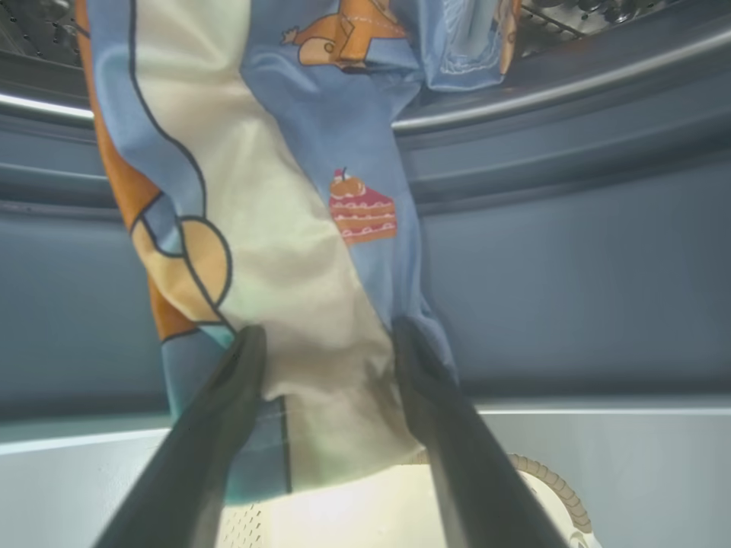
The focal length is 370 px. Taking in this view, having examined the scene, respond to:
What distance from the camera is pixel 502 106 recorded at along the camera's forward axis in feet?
0.382

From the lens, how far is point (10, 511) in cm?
37.7

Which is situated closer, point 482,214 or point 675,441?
point 482,214

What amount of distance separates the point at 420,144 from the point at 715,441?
0.515m

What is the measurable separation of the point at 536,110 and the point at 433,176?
3.4cm

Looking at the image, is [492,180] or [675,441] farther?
[675,441]

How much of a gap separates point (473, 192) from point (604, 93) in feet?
0.139

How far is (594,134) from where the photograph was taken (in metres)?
0.107

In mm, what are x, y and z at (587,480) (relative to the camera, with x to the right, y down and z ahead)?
(240, 223, 395)

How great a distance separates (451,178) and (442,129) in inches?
0.67

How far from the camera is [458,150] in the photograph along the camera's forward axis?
119 mm

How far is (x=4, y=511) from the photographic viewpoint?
0.377m

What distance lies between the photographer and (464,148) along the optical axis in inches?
4.67

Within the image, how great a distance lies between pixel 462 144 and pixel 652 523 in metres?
0.494

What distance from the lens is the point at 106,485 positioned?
38.4 cm

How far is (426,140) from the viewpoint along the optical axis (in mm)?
124

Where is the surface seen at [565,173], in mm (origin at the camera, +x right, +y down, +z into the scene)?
(56, -28, 109)

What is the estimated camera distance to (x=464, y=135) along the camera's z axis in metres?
0.120

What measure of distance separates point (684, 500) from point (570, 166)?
490 millimetres

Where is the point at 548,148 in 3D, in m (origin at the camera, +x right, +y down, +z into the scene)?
(0.052, -0.036, 0.110)
